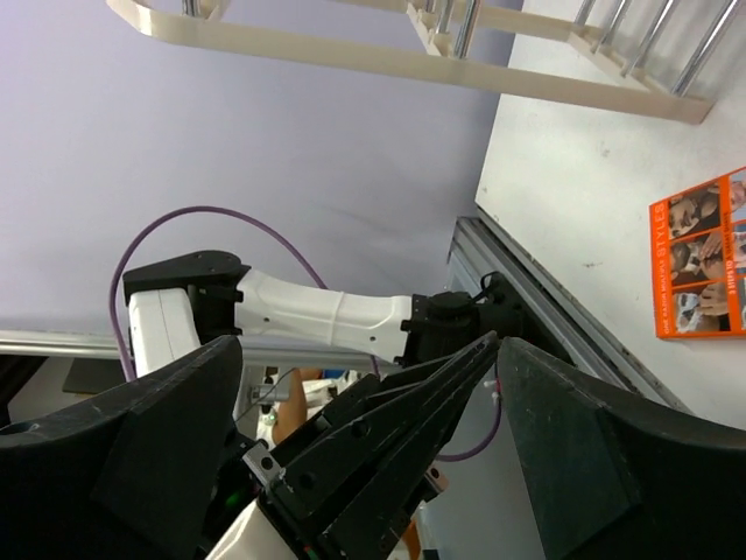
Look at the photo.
### gripper to the box at (697, 226): go left or go right? Format: JSON
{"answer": "right"}

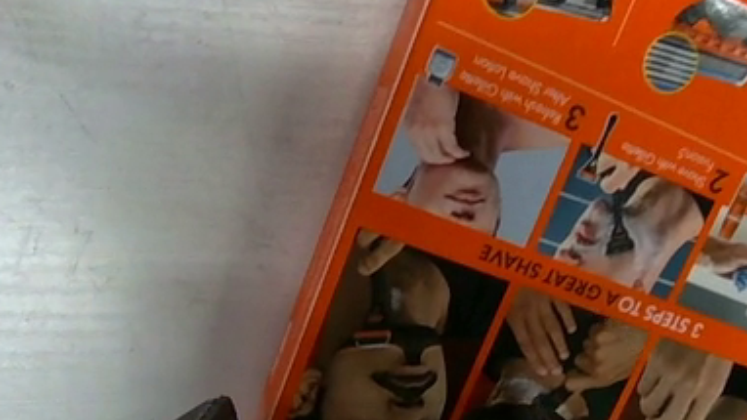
### gripper to the orange box at (667, 59): go left or go right? Format: JSON
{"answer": "right"}

